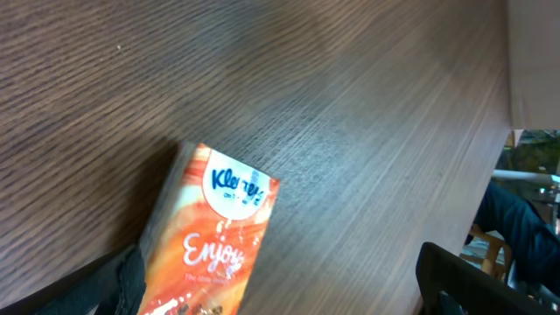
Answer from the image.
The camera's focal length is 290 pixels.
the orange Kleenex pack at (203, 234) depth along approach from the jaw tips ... 0.8 inches
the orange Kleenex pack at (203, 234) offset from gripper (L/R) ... left 1.2 inches
